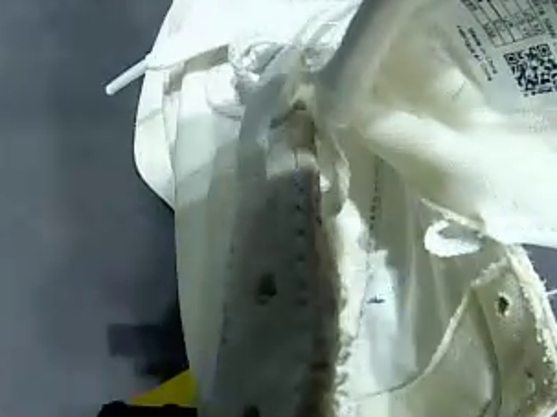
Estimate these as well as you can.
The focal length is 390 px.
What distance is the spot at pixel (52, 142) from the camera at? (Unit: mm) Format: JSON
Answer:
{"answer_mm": 195}
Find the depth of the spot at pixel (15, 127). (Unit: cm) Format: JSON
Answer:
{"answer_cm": 19.2}
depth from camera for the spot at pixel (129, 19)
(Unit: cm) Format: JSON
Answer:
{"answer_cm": 21.7}
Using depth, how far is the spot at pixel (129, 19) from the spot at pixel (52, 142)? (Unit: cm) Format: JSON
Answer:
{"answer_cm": 9.4}
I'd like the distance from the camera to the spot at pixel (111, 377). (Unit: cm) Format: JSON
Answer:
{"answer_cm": 17.8}
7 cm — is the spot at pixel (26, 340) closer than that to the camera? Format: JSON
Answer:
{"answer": false}
